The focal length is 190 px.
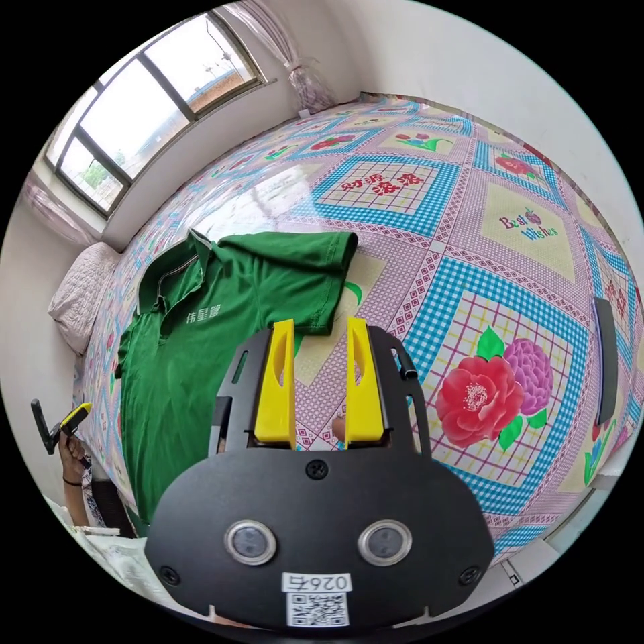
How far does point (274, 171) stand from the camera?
0.530m

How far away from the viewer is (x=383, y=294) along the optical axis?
9.46 inches

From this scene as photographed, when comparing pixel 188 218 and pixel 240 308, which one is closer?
pixel 240 308

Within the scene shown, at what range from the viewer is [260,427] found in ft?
0.201

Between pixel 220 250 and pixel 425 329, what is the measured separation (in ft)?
1.399

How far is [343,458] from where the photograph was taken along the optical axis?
0.047 metres

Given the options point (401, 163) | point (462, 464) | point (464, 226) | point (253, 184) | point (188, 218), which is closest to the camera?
point (462, 464)

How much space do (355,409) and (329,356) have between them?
6.51 inches

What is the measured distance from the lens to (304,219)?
348 mm

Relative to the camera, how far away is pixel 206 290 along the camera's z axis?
363 mm

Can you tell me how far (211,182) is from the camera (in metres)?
0.817

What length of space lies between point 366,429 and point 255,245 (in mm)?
341

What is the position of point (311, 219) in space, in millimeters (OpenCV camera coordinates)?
(-22, -210, 340)

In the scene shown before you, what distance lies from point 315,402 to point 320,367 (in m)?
0.043

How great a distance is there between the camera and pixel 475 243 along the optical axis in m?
0.215

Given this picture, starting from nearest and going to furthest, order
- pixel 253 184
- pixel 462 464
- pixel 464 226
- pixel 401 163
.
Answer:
pixel 462 464, pixel 464 226, pixel 401 163, pixel 253 184

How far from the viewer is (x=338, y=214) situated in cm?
32.4

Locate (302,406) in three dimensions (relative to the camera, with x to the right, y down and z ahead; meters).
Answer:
(-0.025, 0.101, 0.222)

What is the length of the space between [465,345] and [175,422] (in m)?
0.497

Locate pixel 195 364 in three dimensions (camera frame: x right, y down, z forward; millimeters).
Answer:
(-240, 74, 304)

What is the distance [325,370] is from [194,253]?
51.3 cm

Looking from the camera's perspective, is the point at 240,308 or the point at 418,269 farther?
the point at 240,308

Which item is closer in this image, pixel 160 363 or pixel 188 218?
pixel 160 363
